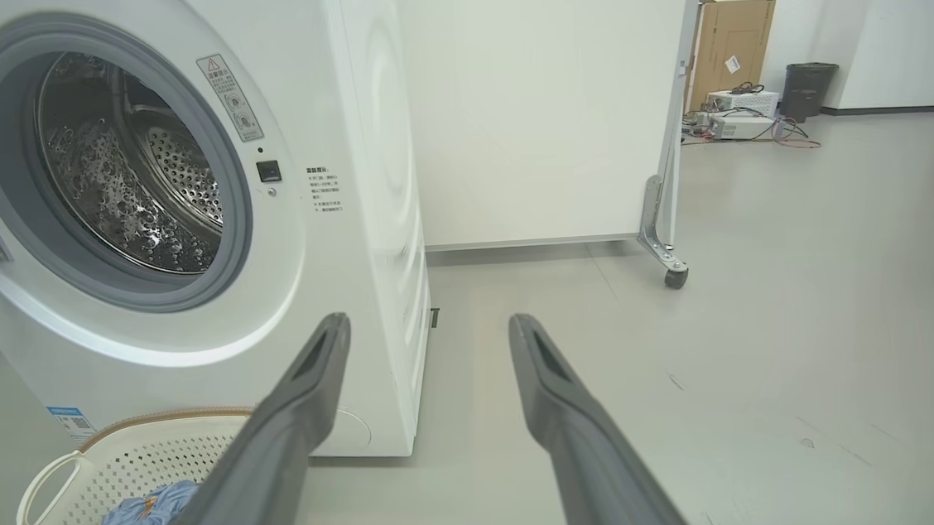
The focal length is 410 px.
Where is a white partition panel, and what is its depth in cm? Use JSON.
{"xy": [537, 114], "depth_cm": 95.1}
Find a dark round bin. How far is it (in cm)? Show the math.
Position in the image: (806, 86)
Edge pixels: (784, 87), (825, 95)
Size in the image = sqrt((825 - 784)^2 + (95 - 87)^2) = 42 px
Real size: about 22.6 cm
Depth = focal length * real size / size in the image = 410 * 22.6 / 42 = 220.6 cm
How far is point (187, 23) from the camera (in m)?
0.354
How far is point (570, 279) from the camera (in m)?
1.057
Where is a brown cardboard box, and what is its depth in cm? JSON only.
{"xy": [738, 32], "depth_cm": 235.0}
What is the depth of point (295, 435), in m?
0.078
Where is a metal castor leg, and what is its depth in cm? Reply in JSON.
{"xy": [662, 248], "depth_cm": 102.6}
